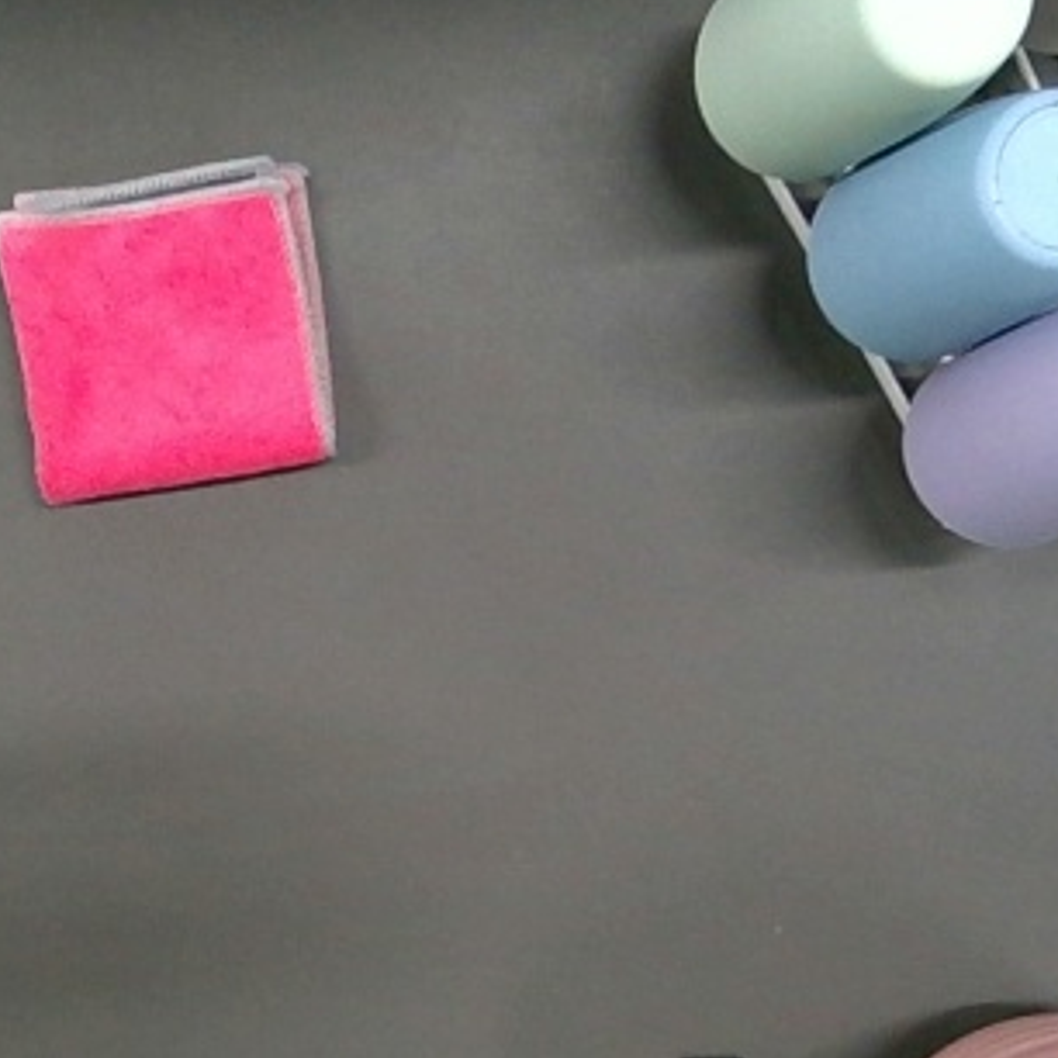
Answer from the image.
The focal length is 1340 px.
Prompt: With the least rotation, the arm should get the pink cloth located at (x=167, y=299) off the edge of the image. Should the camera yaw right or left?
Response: Right

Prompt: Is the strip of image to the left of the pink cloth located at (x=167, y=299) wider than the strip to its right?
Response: No

